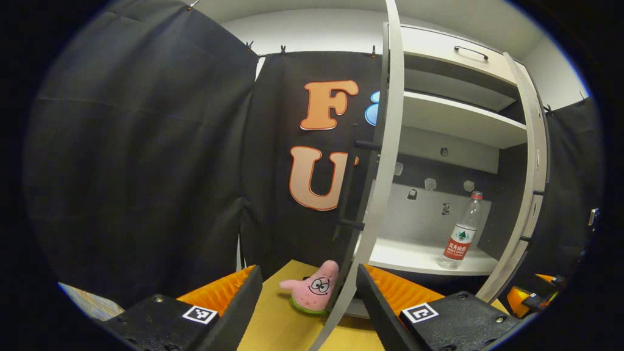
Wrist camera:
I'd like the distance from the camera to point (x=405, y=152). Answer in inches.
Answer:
Approximately 26.0 inches.
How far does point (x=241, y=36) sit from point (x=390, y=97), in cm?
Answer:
Approximately 176.4 centimeters.
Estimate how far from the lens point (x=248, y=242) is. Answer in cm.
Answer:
Approximately 100.6 centimeters.
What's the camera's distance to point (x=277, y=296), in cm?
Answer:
Approximately 58.2 centimeters.
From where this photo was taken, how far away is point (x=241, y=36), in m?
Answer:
Approximately 1.192 meters.
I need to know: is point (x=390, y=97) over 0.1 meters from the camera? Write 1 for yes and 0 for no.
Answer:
1
